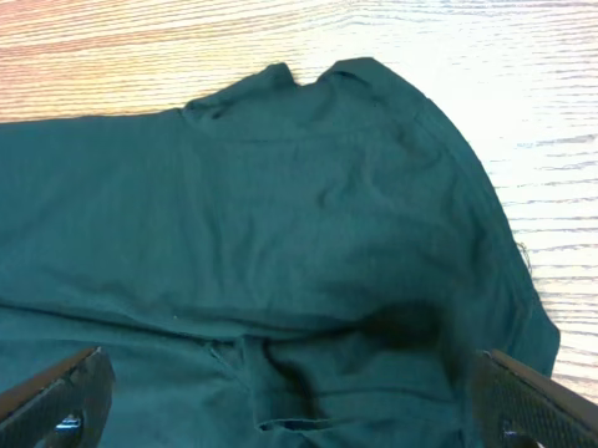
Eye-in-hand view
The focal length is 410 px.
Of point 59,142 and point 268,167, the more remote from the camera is point 59,142.
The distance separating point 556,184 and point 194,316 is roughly 26.5 centimeters.
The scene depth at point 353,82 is 27.6 centimeters.
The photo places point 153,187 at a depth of 32.2 centimeters.
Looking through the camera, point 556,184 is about 25.5 centimeters away.
